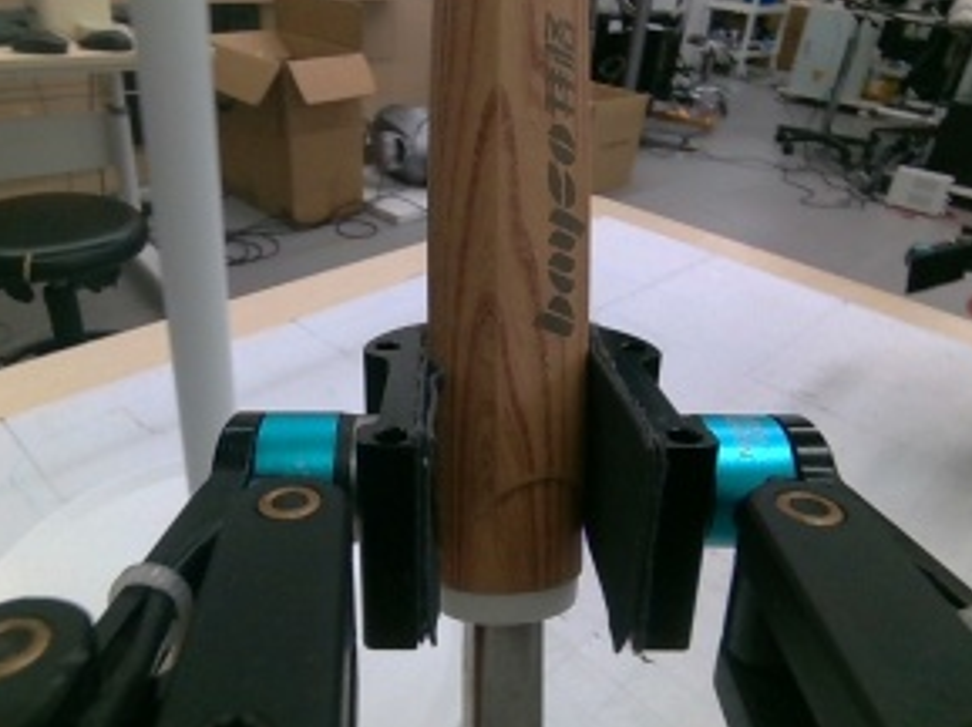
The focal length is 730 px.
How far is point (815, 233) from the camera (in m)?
2.796
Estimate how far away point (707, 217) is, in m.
2.865
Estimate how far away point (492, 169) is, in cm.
9.0
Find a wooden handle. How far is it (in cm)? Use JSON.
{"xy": [509, 169], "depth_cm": 9.0}
